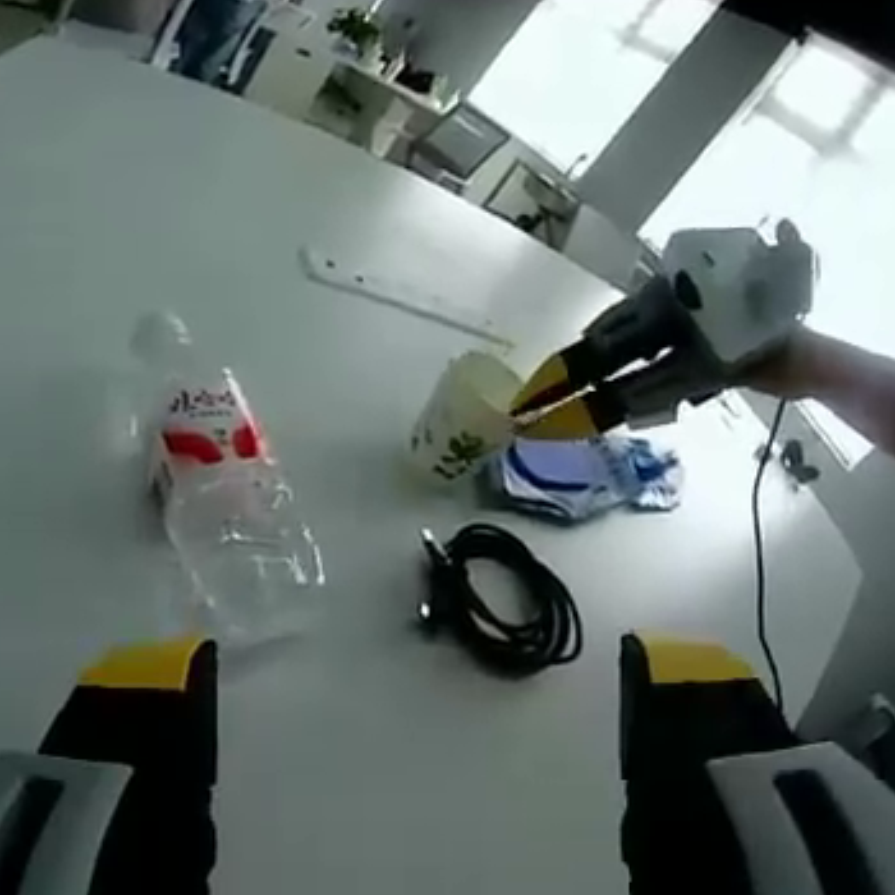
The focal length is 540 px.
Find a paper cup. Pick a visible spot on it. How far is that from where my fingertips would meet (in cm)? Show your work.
Where the fingertips would meet: pixel (408, 614), depth: about 12.4 cm
Paper cup: pixel (464, 423), depth: about 33.8 cm
Ahead = object depth - fingertip depth = 33.8 - 12.4 = 21.4 cm
Right of the fingertips: about 3.1 cm
Down from the fingertips: about -4.0 cm
Distance = sqrt(ahead^2 + right^2 + down^2) = sqrt(21.4^2 + 3.1^2 + (-4.0)^2) = 22.0 cm
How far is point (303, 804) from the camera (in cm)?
17.1
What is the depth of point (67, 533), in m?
0.196
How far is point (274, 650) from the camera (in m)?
0.219
